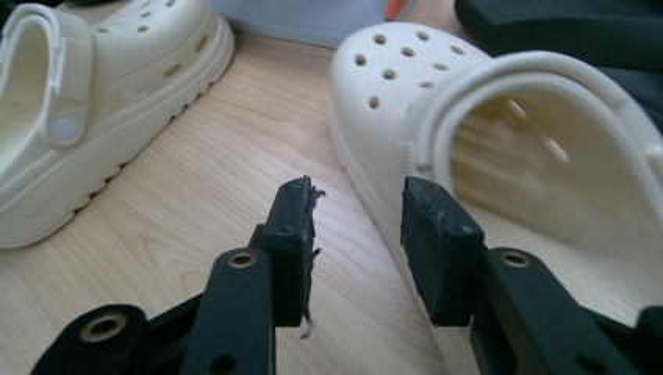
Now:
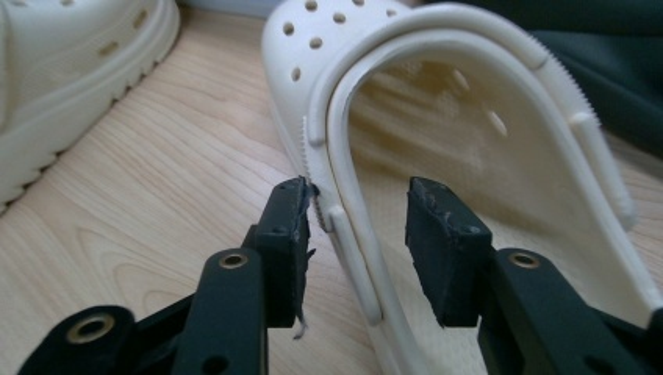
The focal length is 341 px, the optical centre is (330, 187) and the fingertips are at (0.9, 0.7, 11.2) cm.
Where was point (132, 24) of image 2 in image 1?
[194, 48]
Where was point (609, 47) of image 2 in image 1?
[657, 84]
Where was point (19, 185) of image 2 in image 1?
[87, 194]
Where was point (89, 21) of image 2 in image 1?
[160, 45]
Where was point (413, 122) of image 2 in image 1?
[472, 148]
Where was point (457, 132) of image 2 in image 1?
[513, 157]
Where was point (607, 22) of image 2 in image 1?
[657, 61]
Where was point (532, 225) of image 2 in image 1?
[596, 247]
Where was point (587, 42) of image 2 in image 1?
[634, 79]
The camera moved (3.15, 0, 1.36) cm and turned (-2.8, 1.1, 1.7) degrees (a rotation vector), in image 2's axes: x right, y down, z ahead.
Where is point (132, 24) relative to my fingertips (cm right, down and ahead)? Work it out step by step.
Match in image 1: (194, 48)
Lens distortion: small
Corrected for the turn = (194, 48) rotated by (2.8, -1.1, -1.7) degrees = (179, 31)
Disparity in x = 179 - 132 = 47 px
Pixels from centre = 179 - 330 = -151 px
Depth = (focal length × move right - pixels from centre × move ahead) / disparity = (341 × 3.15 - (-151) × 1.36) / 47 = (1074.15 - (-205.36)) / 47 = 1279.51 / 47 = 27.2 cm
Right of the camera ≈ -16.0 cm
Down from the camera ≈ -13.2 cm
Offset = (right, down, depth) - fingertips = (-16.0, -13.2, 27.2) - (0.9, 0.7, 11.2) = (-16.9, -13.9, 16.0) cm
If I closed now, would that point be between the fingertips? no
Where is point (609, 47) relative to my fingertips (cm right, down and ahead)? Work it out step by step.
Match in image 1: (657, 84)
Lens distortion: small
Corrected for the turn = (657, 84) rotated by (2.8, -1.1, -1.7) degrees = (647, 58)
Disparity in x = 647 - 609 = 38 px
Pixels from centre = 647 - 330 = 317 px
Depth = (focal length × move right - pixels from centre × move ahead) / disparity = (341 × 3.15 - 317 × 1.36) / 38 = (1074.15 - 431.12) / 38 = 643.03 / 38 = 16.9 cm
Right of the camera ≈ 14.0 cm
Down from the camera ≈ -7.0 cm
Offset = (right, down, depth) - fingertips = (14.0, -7.0, 16.9) - (0.9, 0.7, 11.2) = (13.1, -7.7, 5.7) cm
If I closed now, would that point be between the fingertips? no
